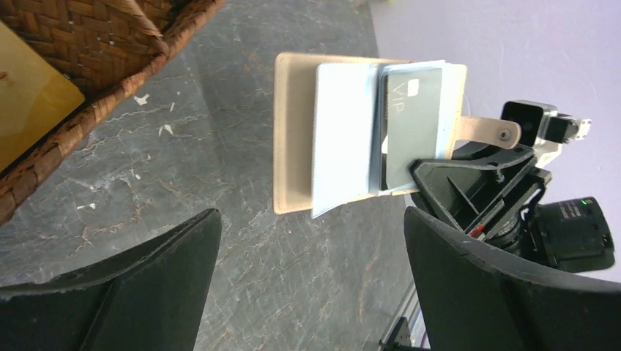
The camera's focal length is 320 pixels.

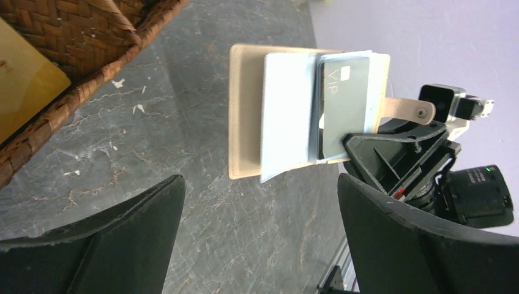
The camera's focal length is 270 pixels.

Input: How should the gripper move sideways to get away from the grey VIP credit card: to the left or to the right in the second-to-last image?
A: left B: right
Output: A: left
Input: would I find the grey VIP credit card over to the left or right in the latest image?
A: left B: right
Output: B: right
